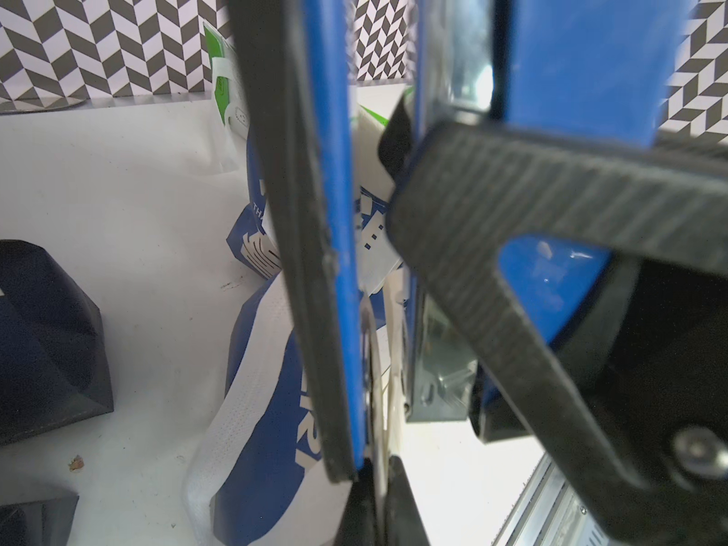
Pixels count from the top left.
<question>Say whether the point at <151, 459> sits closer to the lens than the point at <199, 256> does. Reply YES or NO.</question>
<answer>YES.</answer>
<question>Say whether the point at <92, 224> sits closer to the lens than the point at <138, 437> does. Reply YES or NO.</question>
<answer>NO.</answer>
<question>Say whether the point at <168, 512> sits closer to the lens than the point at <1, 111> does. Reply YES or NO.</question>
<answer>YES.</answer>
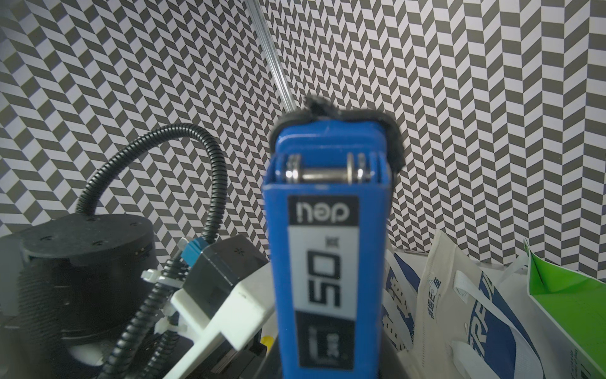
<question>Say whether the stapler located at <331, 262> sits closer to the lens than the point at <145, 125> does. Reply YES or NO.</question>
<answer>YES.</answer>
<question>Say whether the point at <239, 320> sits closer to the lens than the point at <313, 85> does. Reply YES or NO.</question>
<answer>YES.</answer>
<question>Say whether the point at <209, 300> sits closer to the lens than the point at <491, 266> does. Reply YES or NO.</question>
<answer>YES.</answer>
